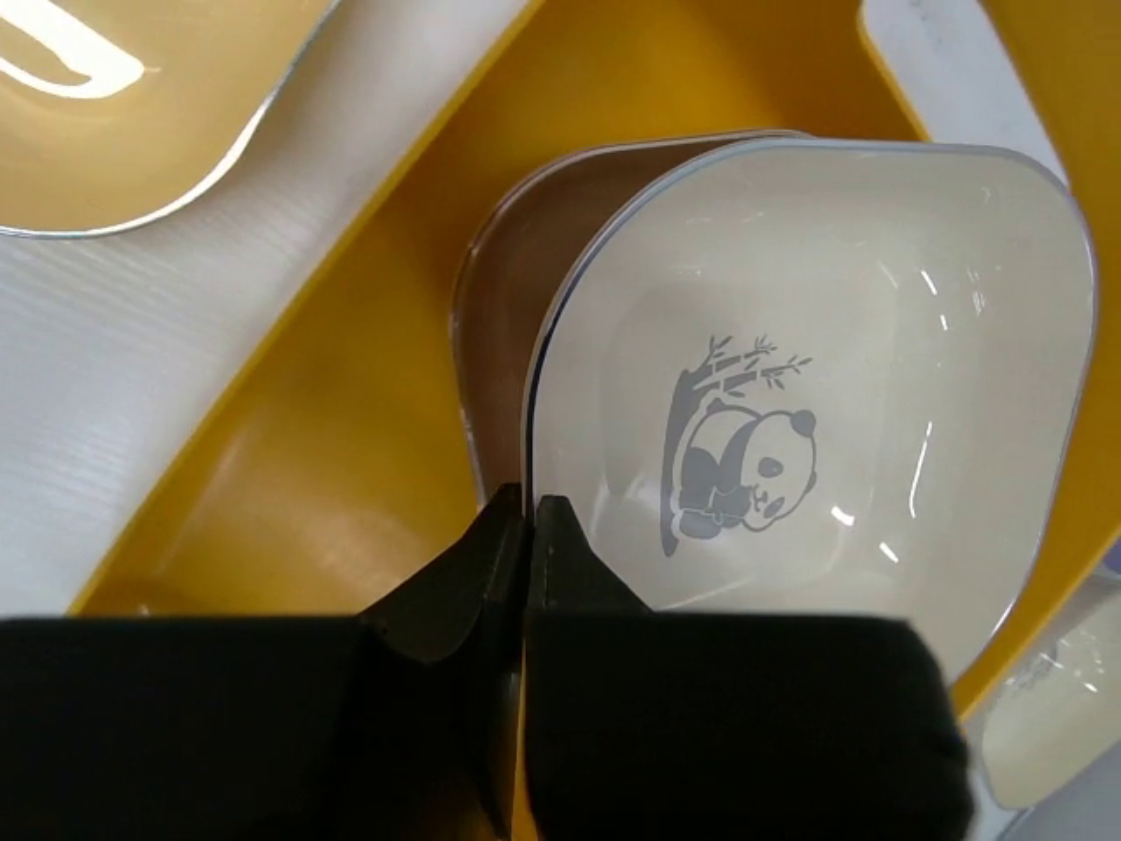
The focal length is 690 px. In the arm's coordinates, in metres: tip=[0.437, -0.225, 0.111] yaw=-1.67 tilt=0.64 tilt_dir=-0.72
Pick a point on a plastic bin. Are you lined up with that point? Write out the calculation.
Plastic bin: pixel (298, 491)
Going straight down, the gripper lands at: (435, 385)
Gap right in the image ≈ -0.047 m
Gap up in the image ≈ -0.031 m
Image right, in the arm's axes = (cos(yaw), sin(yaw)) = (cos(-1.67), sin(-1.67)) = (-0.099, -0.995)
Image up, in the arm's axes = (-sin(yaw), cos(yaw)) = (0.995, -0.099)
Move = gap right × image right + gap up × image up = -0.047 × (-0.099, -0.995) + (-0.031) × (0.995, -0.099) = (-0.026, 0.050) m
Goal = tip + move = (0.437, -0.225) + (-0.026, 0.050) = (0.411, -0.175) m
Length of the move = √((-0.026)² + 0.050²) = 0.056 m
Lined up (within 0.02 m)? 0.056 ≥ 0.02, so no
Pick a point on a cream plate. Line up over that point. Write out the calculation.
Cream plate: pixel (824, 351)
Going straight down, the gripper lands at: (435, 385)
Gap right in the image ≈ 0.080 m
Gap up in the image ≈ 0.025 m
Image right, in the arm's axes = (cos(yaw), sin(yaw)) = (cos(-1.67), sin(-1.67)) = (-0.099, -0.995)
Image up, in the arm's axes = (-sin(yaw), cos(yaw)) = (0.995, -0.099)
Move = gap right × image right + gap up × image up = 0.080 × (-0.099, -0.995) + 0.025 × (0.995, -0.099) = (0.017, -0.082) m
Goal = tip + move = (0.437, -0.225) + (0.017, -0.082) = (0.454, -0.307) m
Length of the move = √(0.017² + (-0.082)²) = 0.084 m
Lined up before the move (within 0.02 m)? 0.084 ≥ 0.02, so no
